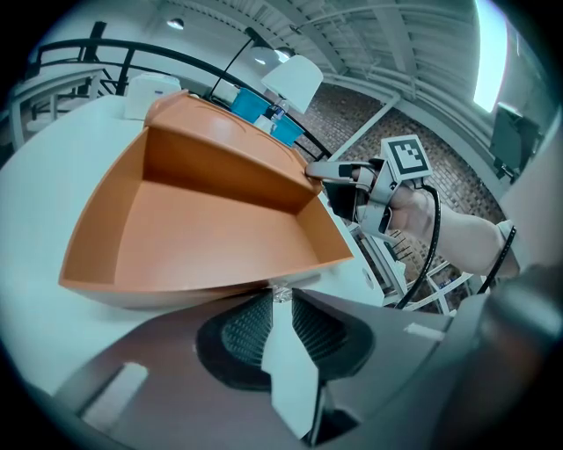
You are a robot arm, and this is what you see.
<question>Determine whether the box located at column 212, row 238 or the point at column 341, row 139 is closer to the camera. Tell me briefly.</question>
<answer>The box located at column 212, row 238 is closer to the camera.</answer>
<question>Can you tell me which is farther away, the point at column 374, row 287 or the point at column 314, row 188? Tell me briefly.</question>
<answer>The farther one is the point at column 374, row 287.</answer>
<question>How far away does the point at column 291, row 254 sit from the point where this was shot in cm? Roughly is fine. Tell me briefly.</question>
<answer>I'd say 19 cm.</answer>
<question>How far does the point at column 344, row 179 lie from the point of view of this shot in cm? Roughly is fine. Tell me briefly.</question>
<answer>Somewhere near 19 cm.</answer>
